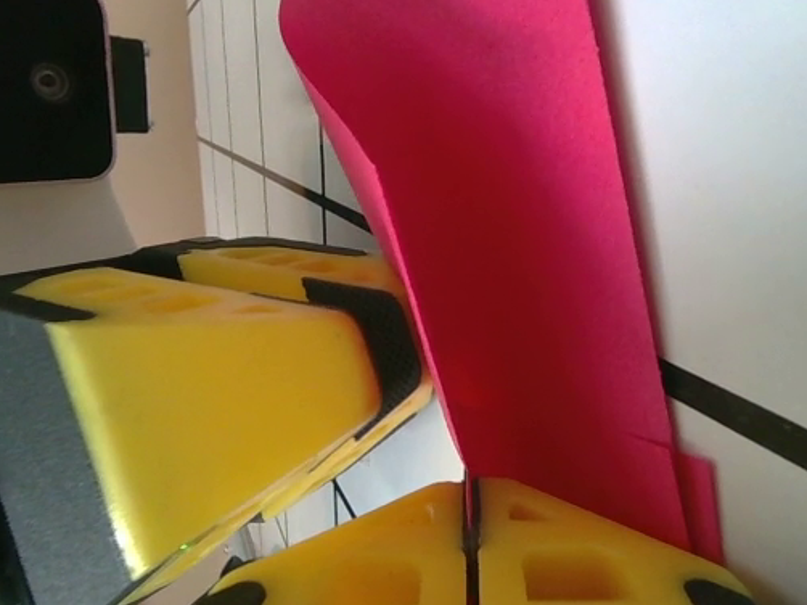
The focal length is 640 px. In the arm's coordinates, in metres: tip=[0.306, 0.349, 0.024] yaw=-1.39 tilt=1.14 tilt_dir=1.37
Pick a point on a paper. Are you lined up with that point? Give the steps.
Paper: at (508, 209)
Where the gripper would land if lowered vertically: (552, 494)
Gap right in the picture ≈ -0.002 m
Gap up in the picture ≈ 0.044 m
Picture right, in the arm's axes = (cos(yaw), sin(yaw)) = (cos(-1.39), sin(-1.39)) = (0.180, -0.984)
Picture up, in the arm's axes = (-sin(yaw), cos(yaw)) = (0.984, 0.180)
Move = gap right × picture right + gap up × picture up = -0.002 × (0.180, -0.984) + 0.044 × (0.984, 0.180) = (0.043, 0.010) m
Target = tip + move = (0.306, 0.349) + (0.043, 0.010) = (0.349, 0.359) m
Distance to move = √(0.043² + 0.010²) = 0.044 m
Lined up (within 0.02 m)? 0.044 ≥ 0.02, so no
